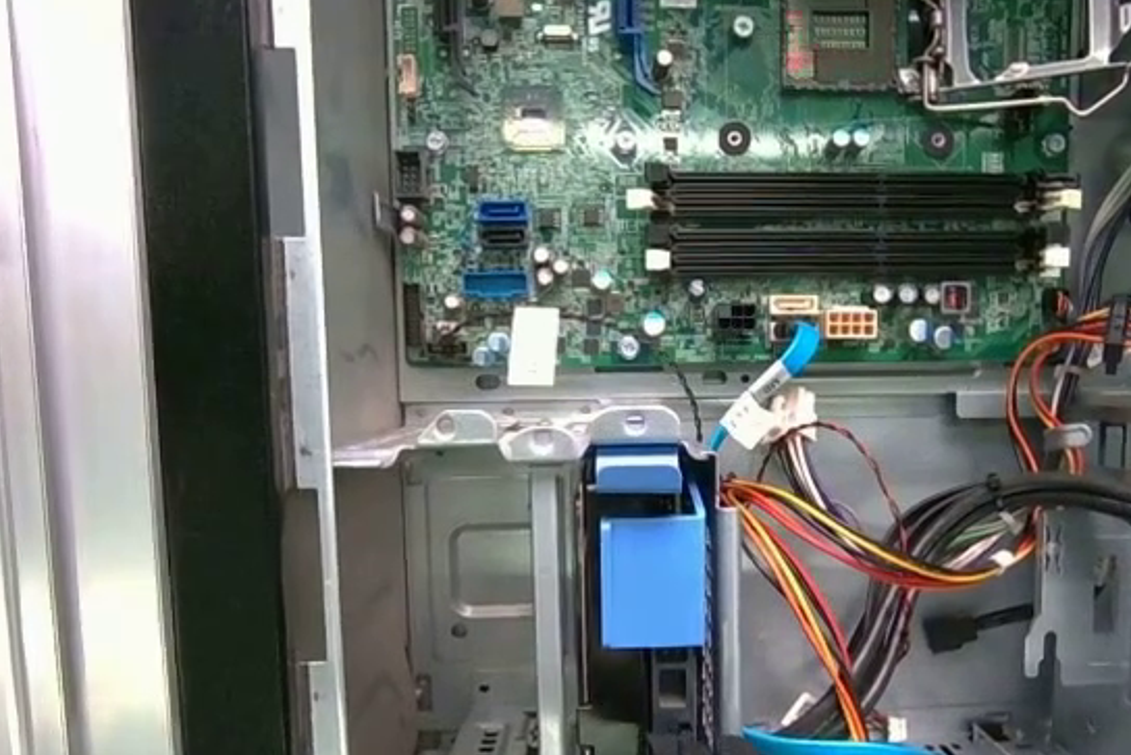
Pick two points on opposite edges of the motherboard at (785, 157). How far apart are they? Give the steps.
Physical span ≈ 24.3 cm
Edge pixels: (393, 157), (1067, 157)
Apparent span = 1067 - 393 = 674 px
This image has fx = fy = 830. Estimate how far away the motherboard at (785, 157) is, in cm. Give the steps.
Depth = focal length × physical span / apparent span = 830 × 24.3 / 674 = 29.9 cm
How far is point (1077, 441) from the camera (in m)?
0.28
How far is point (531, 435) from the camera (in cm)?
15.8
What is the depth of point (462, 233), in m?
0.29
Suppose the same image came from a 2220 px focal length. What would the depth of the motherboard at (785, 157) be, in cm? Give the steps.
Depth = focal length × physical span / apparent span = 2220 × 24.3 / 674 = 80.0 cm
